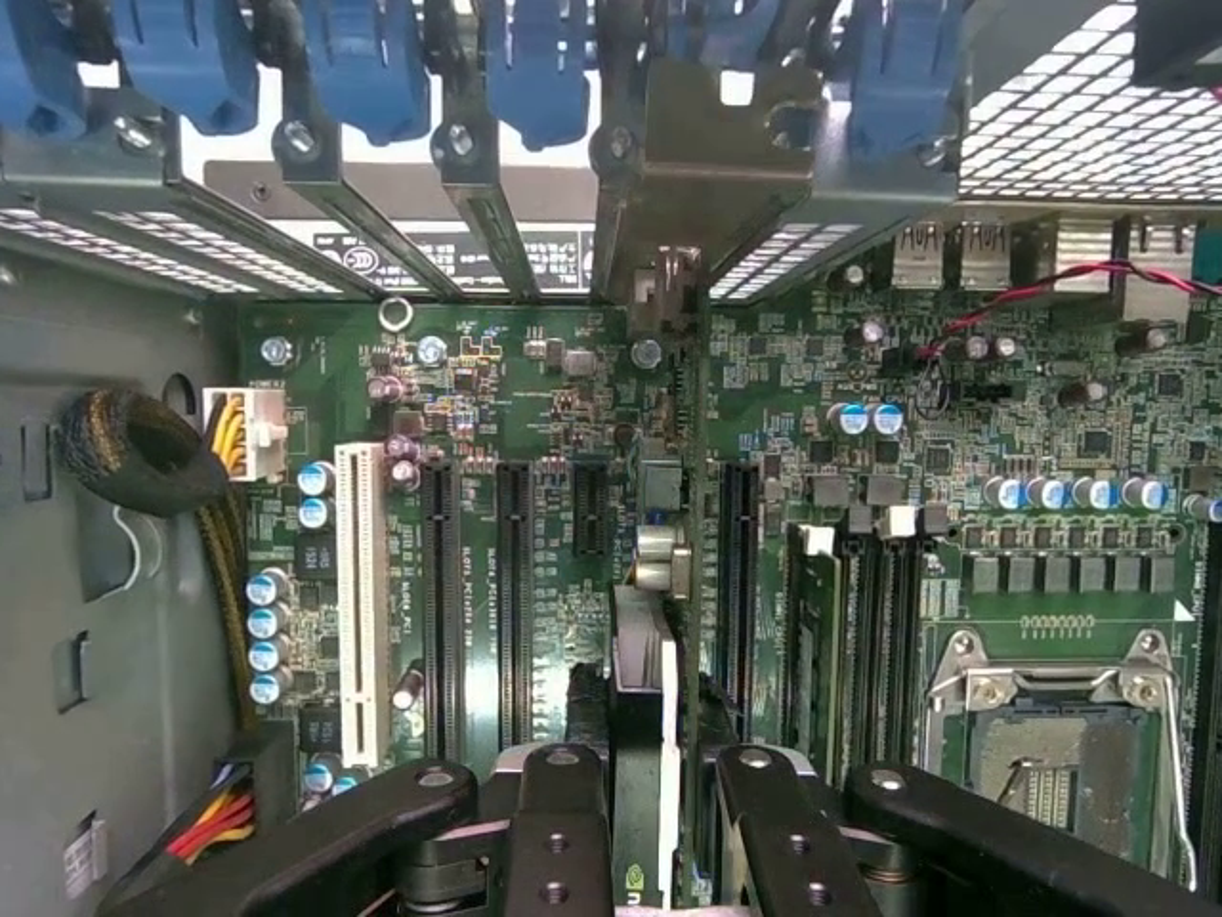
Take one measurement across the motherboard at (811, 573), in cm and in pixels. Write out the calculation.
Actual span ~ 27.5 cm
Opposite edges: (251, 552), (1207, 589)
Span in the image = sqrt((1207 - 251)**2 + (589 - 552)**2) = 957 px
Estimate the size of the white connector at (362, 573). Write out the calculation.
Actual span ~ 8.5 cm
Opposite edges: (360, 443), (367, 764)
Span in the image = sqrt((367 - 360)**2 + (764 - 443)**2) = 321 px
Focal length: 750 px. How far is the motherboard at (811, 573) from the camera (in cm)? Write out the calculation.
Depth = focal length * actual span / span in the image = 750 * 27.5 / 957 = 21.6 cm
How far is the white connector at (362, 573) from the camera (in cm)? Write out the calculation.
Depth = focal length * actual span / span in the image = 750 * 8.5 / 321 = 19.9 cm
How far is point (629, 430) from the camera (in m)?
0.208
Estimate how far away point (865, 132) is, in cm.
9.1
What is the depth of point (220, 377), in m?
0.205
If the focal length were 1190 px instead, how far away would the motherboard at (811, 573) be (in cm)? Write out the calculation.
Depth = focal length * actual span / span in the image = 1190 * 27.5 / 957 = 34.2 cm
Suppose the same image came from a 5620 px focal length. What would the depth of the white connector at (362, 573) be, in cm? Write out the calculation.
Depth = focal length * actual span / span in the image = 5620 * 8.5 / 321 = 148.8 cm
